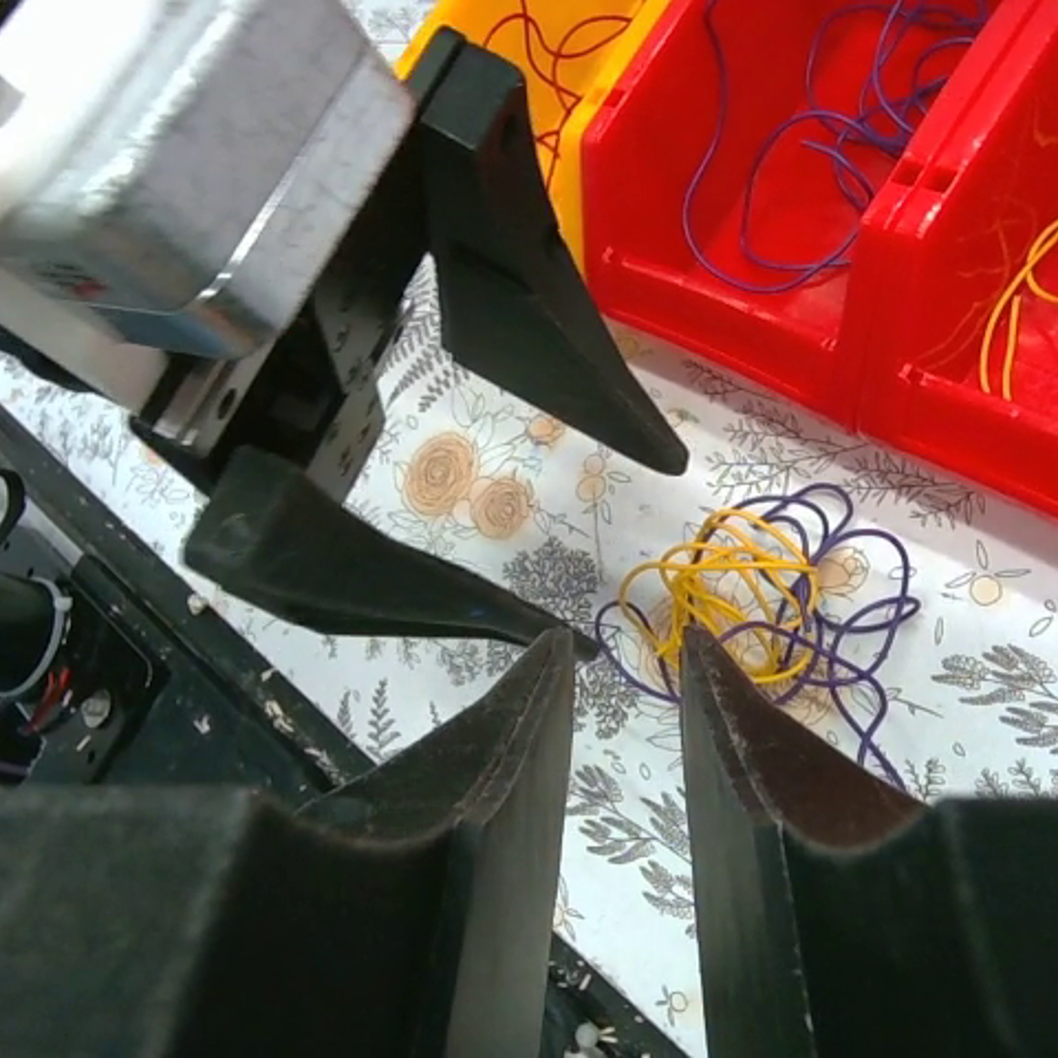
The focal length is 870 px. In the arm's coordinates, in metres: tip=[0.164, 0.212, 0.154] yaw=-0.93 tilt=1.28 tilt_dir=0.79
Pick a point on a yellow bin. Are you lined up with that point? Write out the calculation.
Yellow bin: at (571, 49)
Going straight down, the gripper lands at: (844, 751)
Error right in the image ≈ -0.087 m
Error up in the image ≈ 0.310 m
Image right, in the arm's axes = (cos(yaw), sin(yaw)) = (cos(-0.93), sin(-0.93)) = (0.598, -0.802)
Image up, in the arm's axes = (-sin(yaw), cos(yaw)) = (0.802, 0.598)
Move = error right * image right + error up * image up = -0.087 * (0.598, -0.802) + 0.310 * (0.802, 0.598) = (0.197, 0.255) m
New position = tip + move = (0.164, 0.212) + (0.197, 0.255) = (0.361, 0.467) m
Distance to move = sqrt(0.197^2 + 0.255^2) = 0.322 m
Lined up (within 0.02 m)? 0.322 >= 0.02, so no
